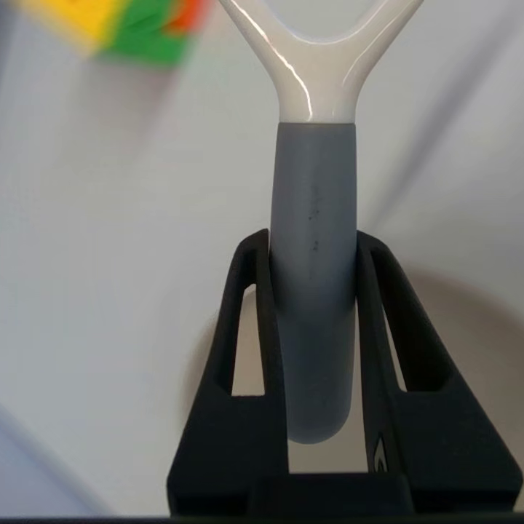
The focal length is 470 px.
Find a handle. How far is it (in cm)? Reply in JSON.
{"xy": [312, 291], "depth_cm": 10.9}
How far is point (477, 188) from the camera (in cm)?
20.9
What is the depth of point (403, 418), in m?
0.072
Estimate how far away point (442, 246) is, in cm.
22.1
